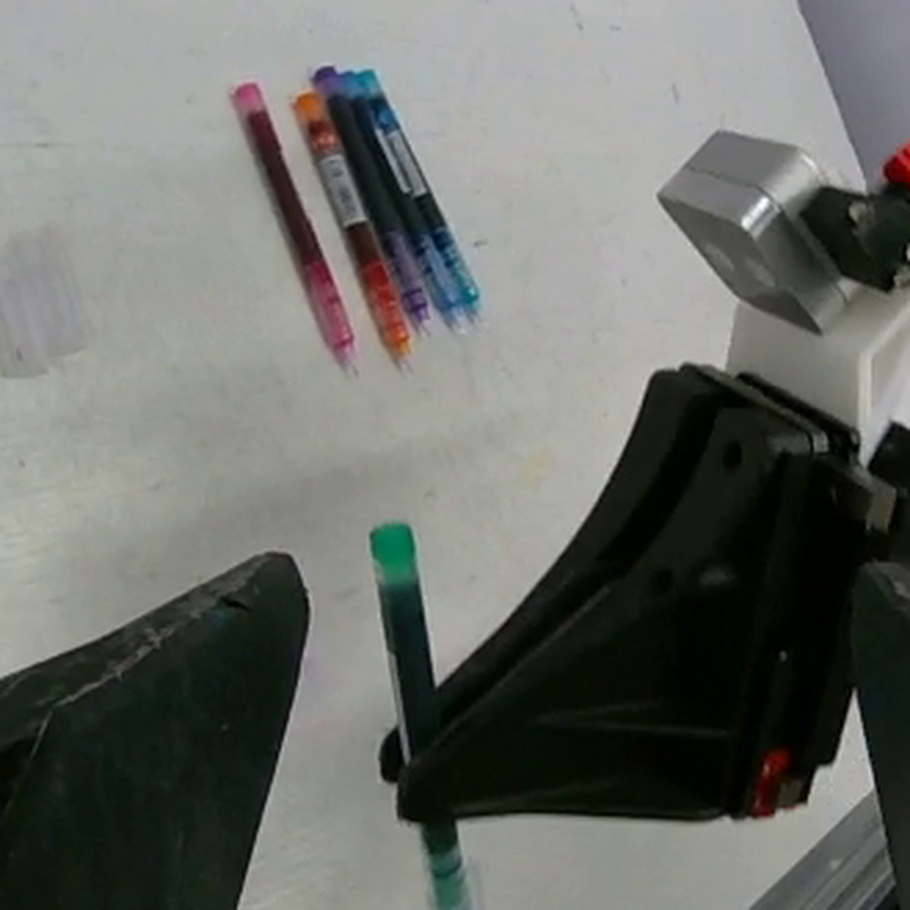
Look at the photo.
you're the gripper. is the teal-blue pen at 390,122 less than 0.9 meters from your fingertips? Yes.
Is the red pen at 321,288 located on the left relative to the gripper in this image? Yes.
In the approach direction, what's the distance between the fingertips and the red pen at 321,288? 0.242 meters more.
